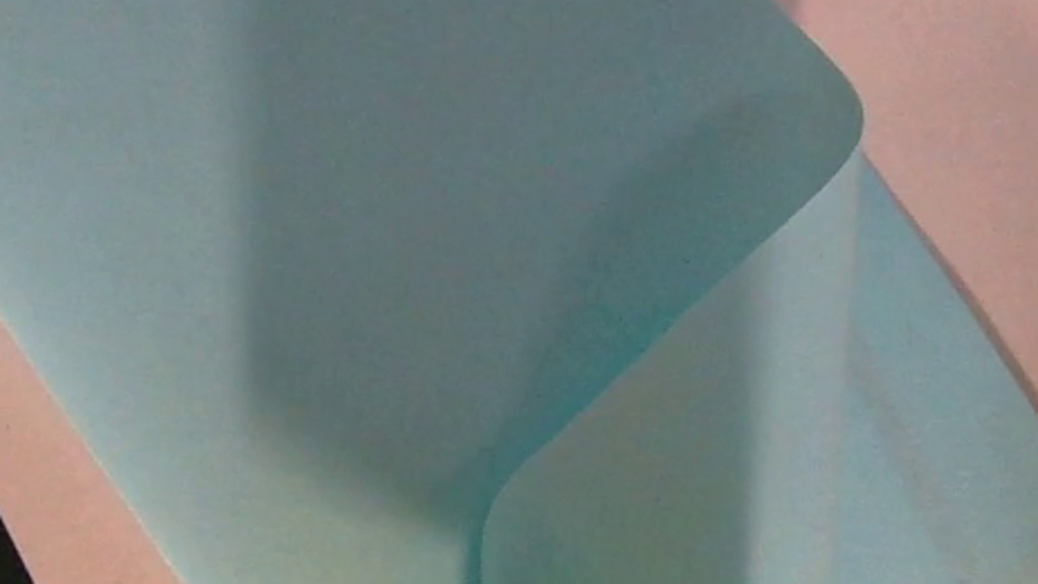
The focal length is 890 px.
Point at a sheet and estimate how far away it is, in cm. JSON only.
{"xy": [308, 126], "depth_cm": 10.4}
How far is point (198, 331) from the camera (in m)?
0.100
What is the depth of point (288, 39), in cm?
10.4
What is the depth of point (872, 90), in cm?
11.6
